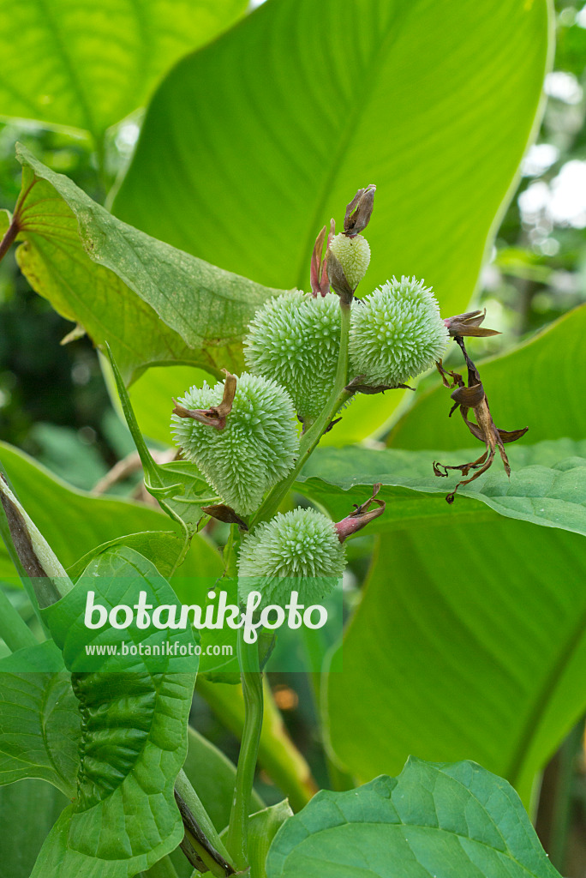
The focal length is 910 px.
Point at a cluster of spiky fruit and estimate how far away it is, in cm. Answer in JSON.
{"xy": [302, 390], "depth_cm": 21.3}
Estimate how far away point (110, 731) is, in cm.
19.9
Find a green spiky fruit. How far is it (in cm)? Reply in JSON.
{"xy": [242, 441], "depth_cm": 19.6}
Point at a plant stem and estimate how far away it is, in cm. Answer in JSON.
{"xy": [247, 748], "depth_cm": 21.1}
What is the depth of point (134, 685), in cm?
19.9
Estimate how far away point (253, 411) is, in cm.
19.8
